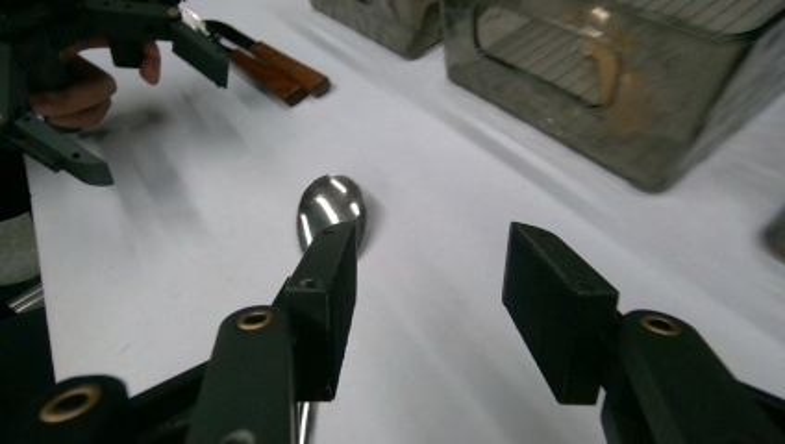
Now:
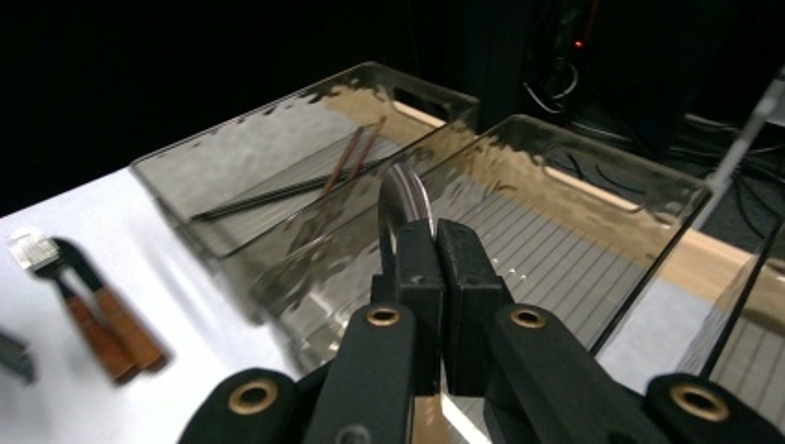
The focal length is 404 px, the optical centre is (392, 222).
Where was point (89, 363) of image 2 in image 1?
[258, 93]
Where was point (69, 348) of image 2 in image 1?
[237, 86]
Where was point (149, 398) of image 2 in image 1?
[317, 113]
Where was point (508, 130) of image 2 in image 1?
out of view
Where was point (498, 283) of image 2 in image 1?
on the gripper
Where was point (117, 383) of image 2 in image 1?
[287, 104]
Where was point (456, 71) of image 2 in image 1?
out of view
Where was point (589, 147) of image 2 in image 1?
out of view
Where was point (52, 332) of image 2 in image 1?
hidden
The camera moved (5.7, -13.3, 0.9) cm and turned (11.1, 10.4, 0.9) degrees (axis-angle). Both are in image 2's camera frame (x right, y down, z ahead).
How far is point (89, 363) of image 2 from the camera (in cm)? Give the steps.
Match in image 1: (258, 93)
Lens distortion: small
Corrected for the turn = (258, 93) rotated by (-11.1, -10.4, -0.9) degrees = (177, 171)
Parallax in y = 171 - 363 = -192 px
Pixels from centre = 171 - 222 = -51 px
Depth = (focal length * move down - pixels from centre * move ahead) / parallax = (404 * (-13.3) - (-51) * 0.9) / (-192) = (-5373.2 - (-45.9)) / (-192) = -5327.3 / (-192) = 27.7 cm
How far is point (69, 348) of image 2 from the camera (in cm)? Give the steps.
Match in image 1: (237, 86)
Lens distortion: small
Corrected for the turn = (237, 86) rotated by (-11.1, -10.4, -0.9) degrees = (154, 164)
Parallax in y = 164 - 348 = -184 px
Pixels from centre = 164 - 222 = -58 px
Depth = (focal length * move down - pixels from centre * move ahead) / parallax = (404 * (-13.3) - (-58) * 0.9) / (-184) = (-5373.2 - (-52.2)) / (-184) = -5321 / (-184) = 28.9 cm
